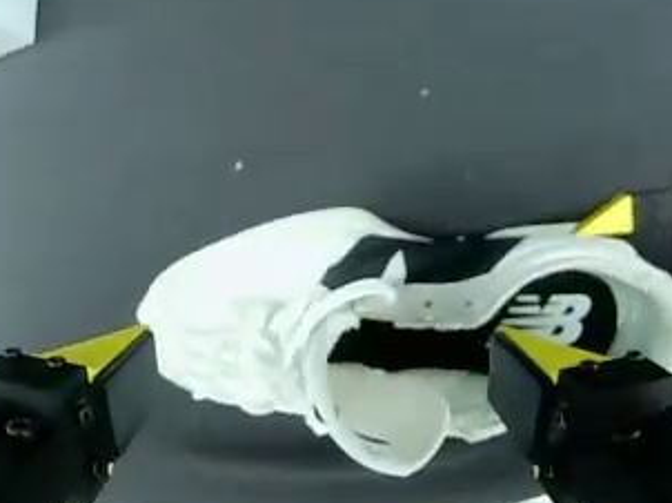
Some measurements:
extra depth of the surface at [628, 119] over the surface at [639, 321]	0.05 m
the surface at [78, 406] camera range	0.07 m
the surface at [154, 419] depth estimate	0.31 m
the surface at [472, 265] z-depth	0.20 m
the surface at [239, 310] z distance from camera	0.22 m
the surface at [179, 272] depth (from camera)	0.25 m
